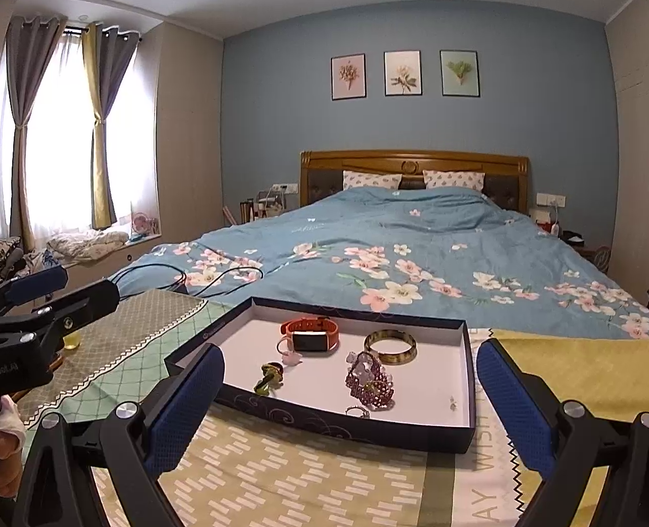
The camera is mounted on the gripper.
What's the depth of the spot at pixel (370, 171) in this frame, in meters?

2.31

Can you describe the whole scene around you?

I'm in a bedroom with a wide bed, a blue-grey wall with three framed plant pictures, and a bright curtained window on the left. In front of me, a shallow dark-edged box with a pale inside holds a watch and some jewellery. Black gripper jaws with blue pads show near the bottom of the view.

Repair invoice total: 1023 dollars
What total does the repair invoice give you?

1023 dollars

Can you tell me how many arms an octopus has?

An octopus has eight arms.

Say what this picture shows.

It shows an open box of jewellery and a watch in front of gripper jaws, with a flower-patterned bed behind it in a bedroom.

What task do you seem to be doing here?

Probably sorting or handling jewellery

